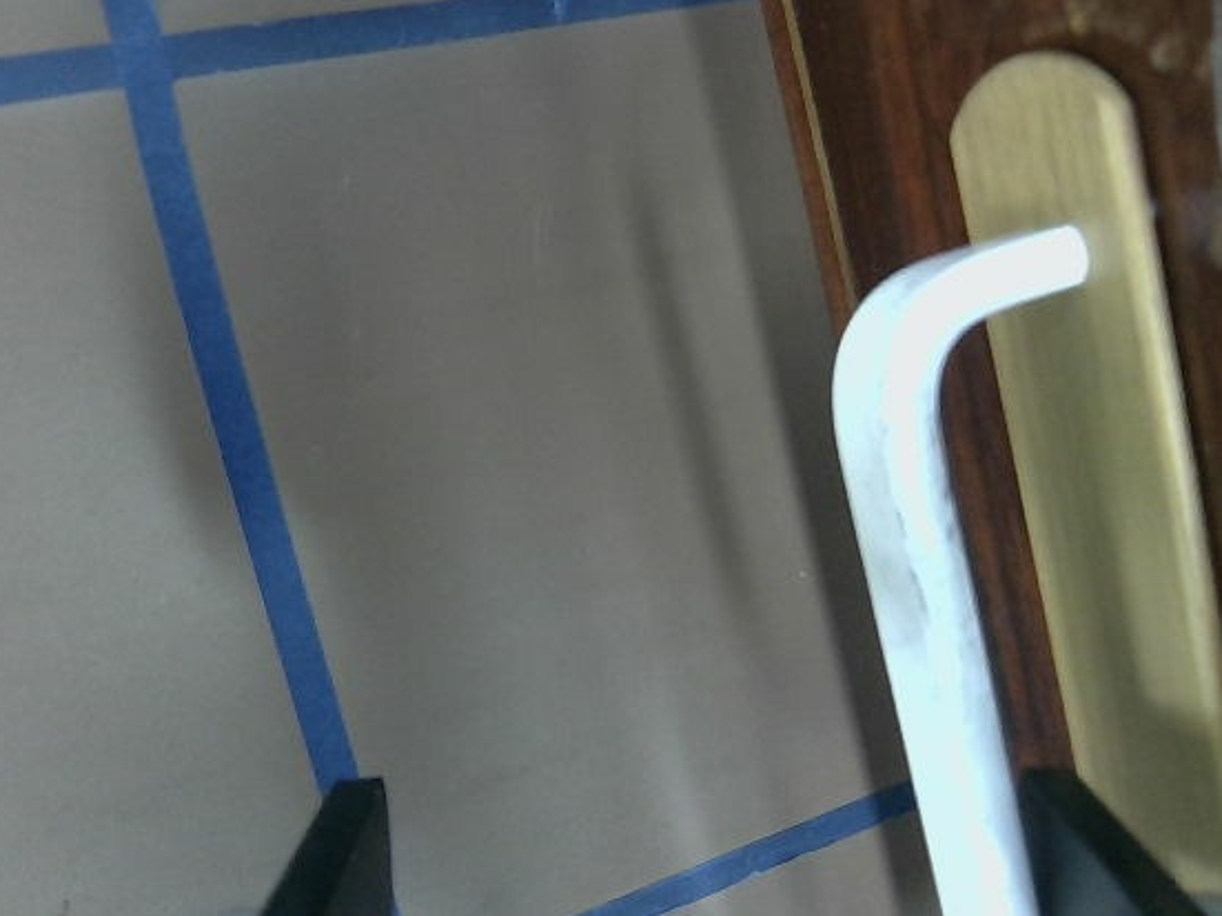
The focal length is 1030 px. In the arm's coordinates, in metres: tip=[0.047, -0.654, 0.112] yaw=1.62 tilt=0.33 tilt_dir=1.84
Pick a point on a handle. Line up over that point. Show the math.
Handle: pixel (919, 557)
Where the gripper would land: (523, 632)
Gap right in the image ~ 0.025 m
Gap up in the image ~ 0.040 m
Image right, in the arm's axes = (cos(yaw), sin(yaw)) = (cos(1.62), sin(1.62)) = (-0.049, 0.999)
Image up, in the arm's axes = (-sin(yaw), cos(yaw)) = (-0.999, -0.049)
Move = gap right * image right + gap up * image up = 0.025 * (-0.049, 0.999) + 0.040 * (-0.999, -0.049) = (-0.041, 0.023) m
Target = tip + move = (0.047, -0.654) + (-0.041, 0.023) = (0.006, -0.631) m
Distance to move = sqrt((-0.041)**2 + 0.023**2) = 0.047 m
Already lined up (within 0.02 m)? 0.047 >= 0.02, so no
